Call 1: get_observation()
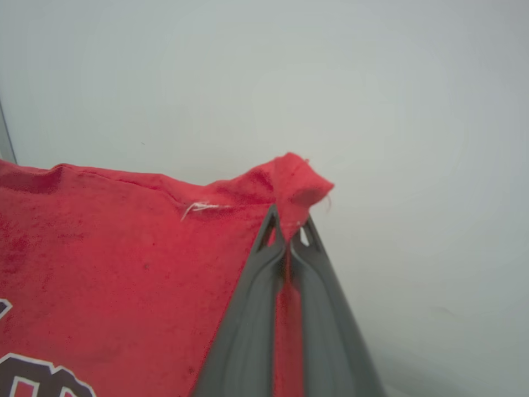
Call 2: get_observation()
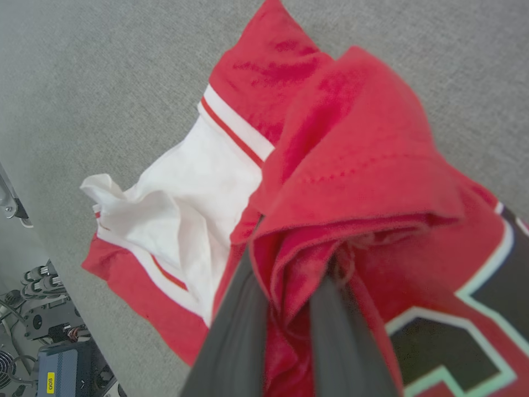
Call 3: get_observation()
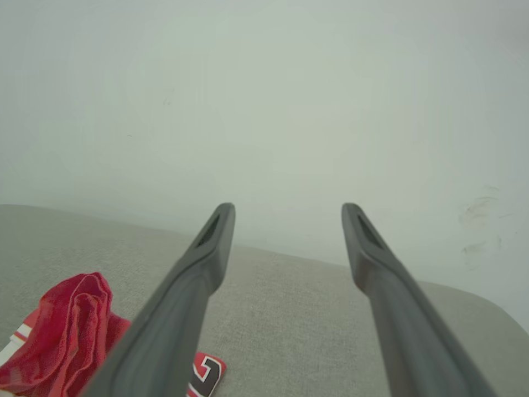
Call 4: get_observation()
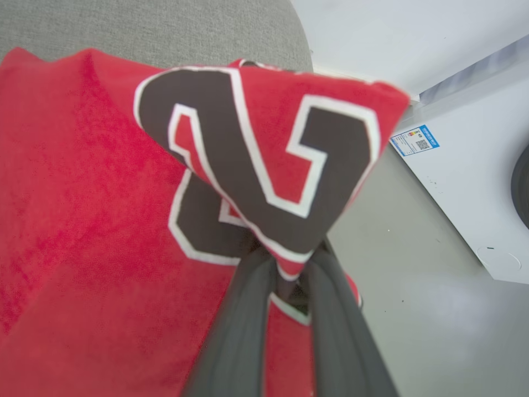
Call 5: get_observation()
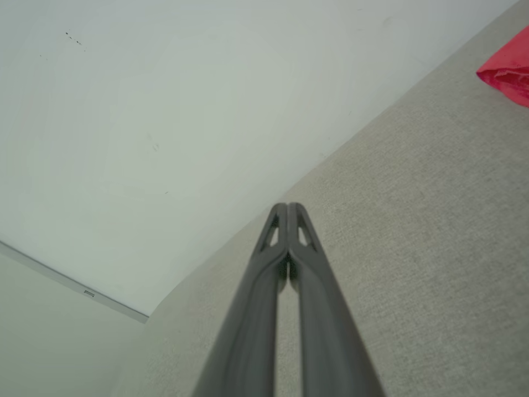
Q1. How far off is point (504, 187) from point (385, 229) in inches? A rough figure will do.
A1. 4 in

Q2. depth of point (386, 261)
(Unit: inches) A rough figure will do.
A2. 9 in

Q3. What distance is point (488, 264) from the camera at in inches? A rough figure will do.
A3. 6 in

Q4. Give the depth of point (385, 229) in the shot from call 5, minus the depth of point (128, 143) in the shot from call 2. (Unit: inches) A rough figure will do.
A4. 2 in

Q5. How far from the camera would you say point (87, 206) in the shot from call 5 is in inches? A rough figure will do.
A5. 33 in

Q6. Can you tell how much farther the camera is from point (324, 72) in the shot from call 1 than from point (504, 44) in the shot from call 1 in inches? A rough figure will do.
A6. 4 in

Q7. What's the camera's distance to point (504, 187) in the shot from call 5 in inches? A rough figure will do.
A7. 7 in

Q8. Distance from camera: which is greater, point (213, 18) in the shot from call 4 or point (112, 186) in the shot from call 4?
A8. Point (213, 18) in the shot from call 4

